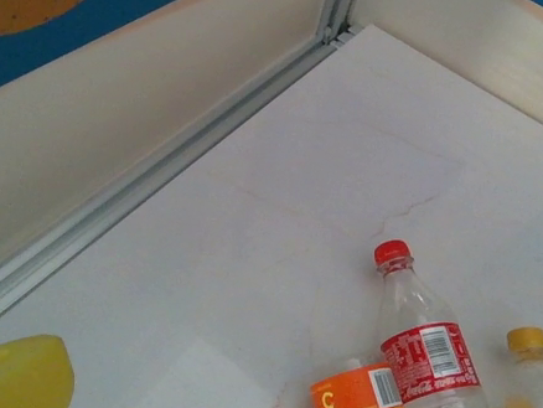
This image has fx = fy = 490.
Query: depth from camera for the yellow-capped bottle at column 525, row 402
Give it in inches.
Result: Approx. 13.7 in.
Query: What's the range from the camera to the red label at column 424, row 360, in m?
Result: Approx. 0.335 m.
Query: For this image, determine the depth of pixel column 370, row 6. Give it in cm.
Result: Approx. 65.9 cm.
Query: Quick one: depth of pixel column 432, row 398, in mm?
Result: Approx. 325 mm.
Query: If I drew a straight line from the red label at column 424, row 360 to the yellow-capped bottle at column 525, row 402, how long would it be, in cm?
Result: Approx. 8.7 cm.
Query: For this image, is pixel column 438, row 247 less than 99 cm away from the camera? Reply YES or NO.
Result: YES.
